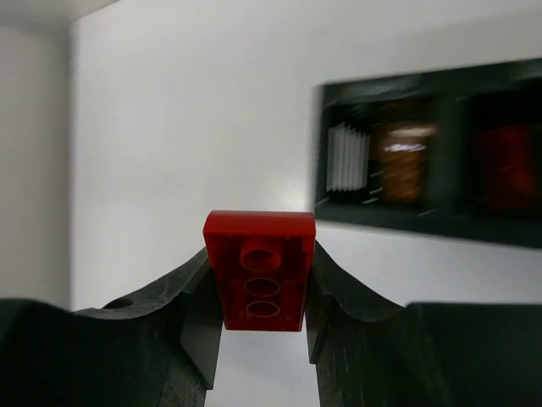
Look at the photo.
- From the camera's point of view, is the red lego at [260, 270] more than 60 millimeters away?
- Yes.
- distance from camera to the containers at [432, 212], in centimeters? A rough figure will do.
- Roughly 21 centimeters.
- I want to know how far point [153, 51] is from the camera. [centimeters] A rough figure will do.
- Roughly 54 centimeters.
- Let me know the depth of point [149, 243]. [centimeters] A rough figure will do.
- Roughly 55 centimeters.
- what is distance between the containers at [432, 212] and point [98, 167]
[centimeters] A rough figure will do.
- Roughly 61 centimeters.
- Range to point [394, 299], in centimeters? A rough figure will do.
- Roughly 35 centimeters.
